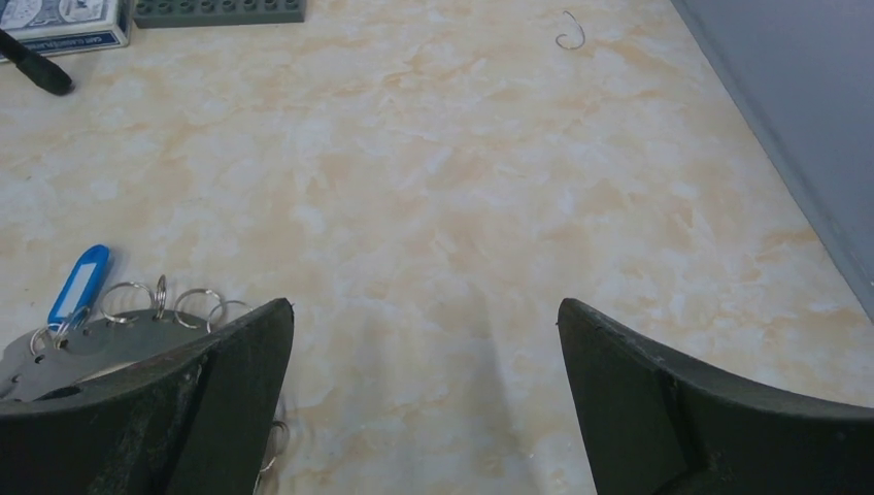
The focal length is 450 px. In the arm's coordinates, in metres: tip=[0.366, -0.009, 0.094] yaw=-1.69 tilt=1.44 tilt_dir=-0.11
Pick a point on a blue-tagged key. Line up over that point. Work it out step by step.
Blue-tagged key: pixel (80, 291)
Going straight down, the gripper lands at: (428, 380)
Error right in the picture ~ -0.180 m
Error up in the picture ~ 0.041 m
Picture right, in the arm's axes = (cos(yaw), sin(yaw)) = (cos(-1.69), sin(-1.69)) = (-0.119, -0.993)
Picture up, in the arm's axes = (-sin(yaw), cos(yaw)) = (0.993, -0.119)
Move = error right * picture right + error up * picture up = -0.180 * (-0.119, -0.993) + 0.041 * (0.993, -0.119) = (0.062, 0.174) m
New position = tip + move = (0.366, -0.009) + (0.062, 0.174) = (0.428, 0.165) m
Length of the move = sqrt(0.062**2 + 0.174**2) = 0.185 m
Lined up before the move (within 0.02 m)? 0.185 >= 0.02, so no
